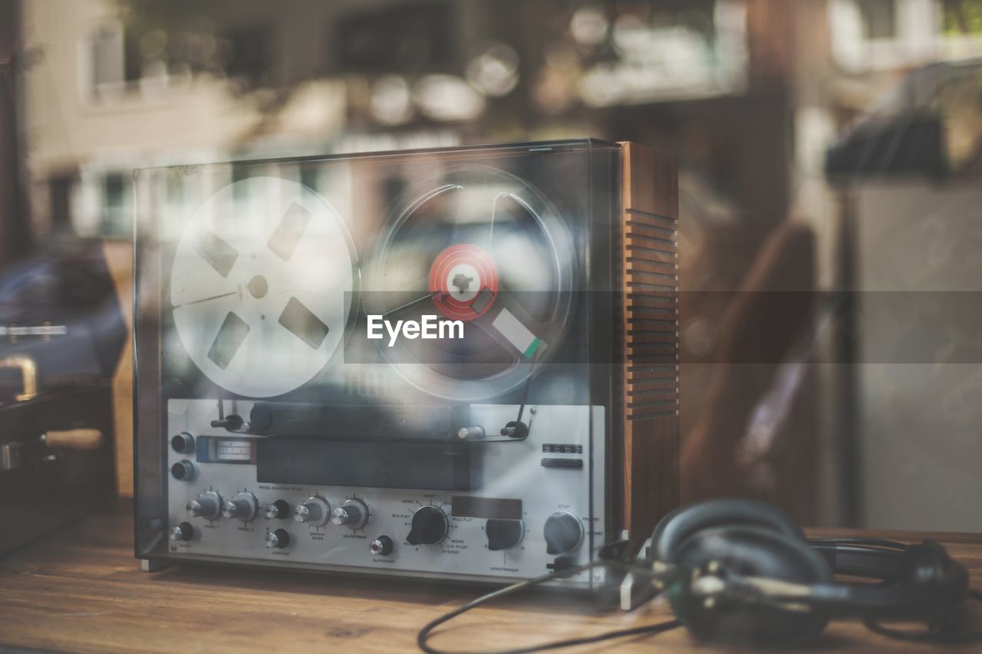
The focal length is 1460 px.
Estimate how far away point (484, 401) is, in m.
1.096
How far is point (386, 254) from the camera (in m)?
1.136
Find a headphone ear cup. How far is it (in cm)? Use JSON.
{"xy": [746, 563], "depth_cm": 95.0}
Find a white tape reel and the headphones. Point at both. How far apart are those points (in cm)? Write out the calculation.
White tape reel: at (263, 287), depth ≈ 116.7 cm
Headphones: at (792, 576), depth ≈ 94.2 cm
Gap across the image ≈ 42.3 cm
Depth gap = 116.7 - 94.2 = 22.5 cm
Total distance = √(gap across the image² + depth gap²) = √(42.3² + 22.5²) = 47.9 cm
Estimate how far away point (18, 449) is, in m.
1.275
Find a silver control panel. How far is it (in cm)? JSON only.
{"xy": [397, 524], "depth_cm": 111.0}
